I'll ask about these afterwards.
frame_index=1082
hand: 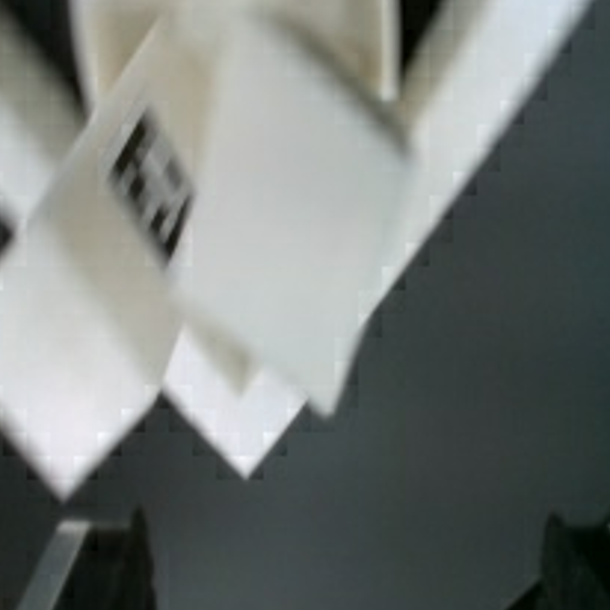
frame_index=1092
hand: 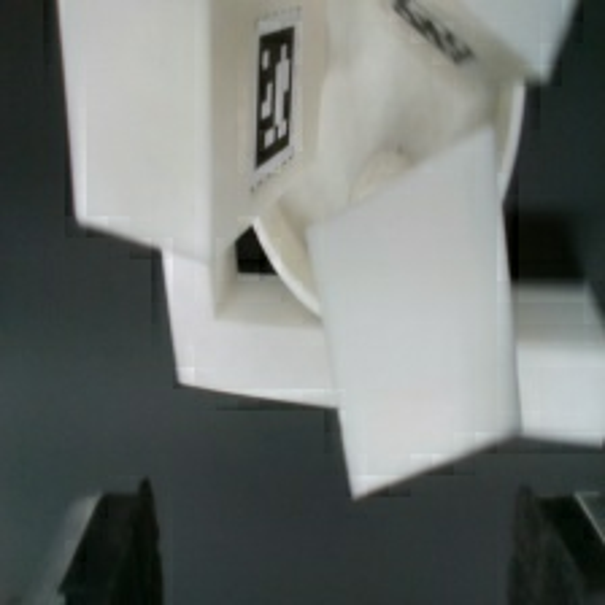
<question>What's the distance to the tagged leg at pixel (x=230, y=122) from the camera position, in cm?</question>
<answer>10.1 cm.</answer>
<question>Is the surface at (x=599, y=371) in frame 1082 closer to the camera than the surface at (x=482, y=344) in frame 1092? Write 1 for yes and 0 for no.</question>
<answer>0</answer>
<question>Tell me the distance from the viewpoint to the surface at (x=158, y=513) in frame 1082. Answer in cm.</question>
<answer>25.7 cm.</answer>
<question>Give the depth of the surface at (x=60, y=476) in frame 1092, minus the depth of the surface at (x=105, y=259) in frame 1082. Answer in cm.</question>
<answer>14.4 cm.</answer>
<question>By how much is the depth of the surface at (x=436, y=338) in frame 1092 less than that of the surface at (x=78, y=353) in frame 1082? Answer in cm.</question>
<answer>3.7 cm.</answer>
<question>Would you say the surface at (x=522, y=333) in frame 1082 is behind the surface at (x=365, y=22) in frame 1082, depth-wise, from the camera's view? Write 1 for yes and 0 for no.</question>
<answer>1</answer>
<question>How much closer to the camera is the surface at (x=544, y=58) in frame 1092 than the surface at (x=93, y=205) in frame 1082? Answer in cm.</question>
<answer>5.1 cm.</answer>
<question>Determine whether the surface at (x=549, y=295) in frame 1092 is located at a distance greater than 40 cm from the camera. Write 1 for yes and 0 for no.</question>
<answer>0</answer>
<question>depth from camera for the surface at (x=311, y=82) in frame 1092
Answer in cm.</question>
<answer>14.6 cm.</answer>
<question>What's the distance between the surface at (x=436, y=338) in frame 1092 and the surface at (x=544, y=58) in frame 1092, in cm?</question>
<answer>3.3 cm.</answer>
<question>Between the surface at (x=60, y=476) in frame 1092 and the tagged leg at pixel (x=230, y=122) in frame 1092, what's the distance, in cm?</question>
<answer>23.1 cm.</answer>
